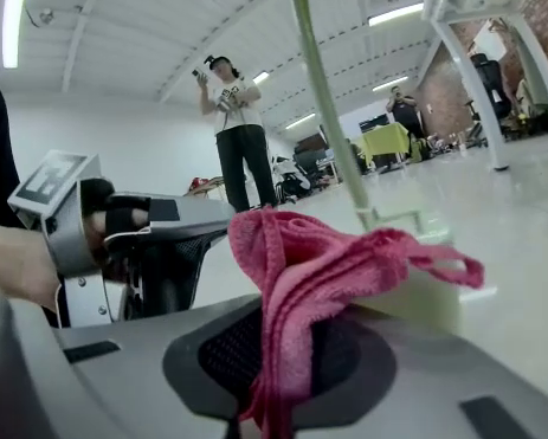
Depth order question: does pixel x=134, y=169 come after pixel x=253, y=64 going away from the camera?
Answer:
No
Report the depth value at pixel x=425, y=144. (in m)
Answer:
Approximately 2.30 m
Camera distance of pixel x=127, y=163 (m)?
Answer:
Approximately 2.33 m
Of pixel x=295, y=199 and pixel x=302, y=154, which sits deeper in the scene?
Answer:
Pixel x=302, y=154
